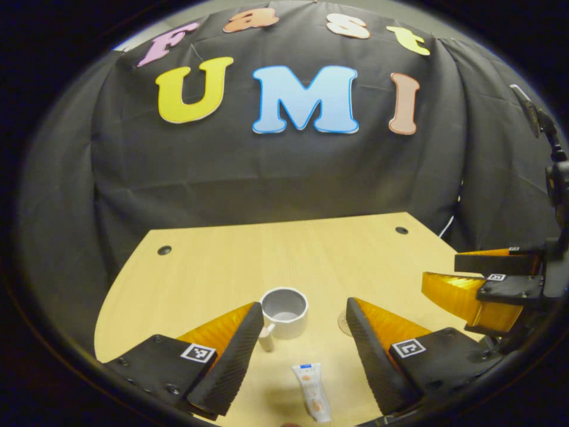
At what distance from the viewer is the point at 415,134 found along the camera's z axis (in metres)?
0.606

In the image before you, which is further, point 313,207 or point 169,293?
point 313,207

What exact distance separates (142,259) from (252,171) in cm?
55.1

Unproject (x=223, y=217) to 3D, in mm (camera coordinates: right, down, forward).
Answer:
(-258, 21, 768)

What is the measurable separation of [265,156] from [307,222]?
33.0 centimetres

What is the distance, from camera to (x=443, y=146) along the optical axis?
59.3cm

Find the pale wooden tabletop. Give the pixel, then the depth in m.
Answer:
(217, 267), 0.491 m

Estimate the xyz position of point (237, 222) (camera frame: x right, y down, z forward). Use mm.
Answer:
(-198, 44, 779)

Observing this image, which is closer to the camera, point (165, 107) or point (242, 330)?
point (242, 330)

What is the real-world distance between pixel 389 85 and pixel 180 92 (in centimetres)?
86.8

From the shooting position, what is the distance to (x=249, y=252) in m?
0.562

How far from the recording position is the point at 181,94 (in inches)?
20.90

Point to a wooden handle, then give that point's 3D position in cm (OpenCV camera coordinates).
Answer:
(267, 340), at (-3.2, 22.6, 23.1)

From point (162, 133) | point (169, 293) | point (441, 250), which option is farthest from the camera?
point (162, 133)

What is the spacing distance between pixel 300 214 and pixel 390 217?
41.3 cm

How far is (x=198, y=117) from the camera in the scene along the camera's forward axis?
58.6 cm

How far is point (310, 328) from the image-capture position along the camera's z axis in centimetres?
30.9

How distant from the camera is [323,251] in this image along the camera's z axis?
1.834ft

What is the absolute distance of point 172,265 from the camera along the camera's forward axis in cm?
48.5
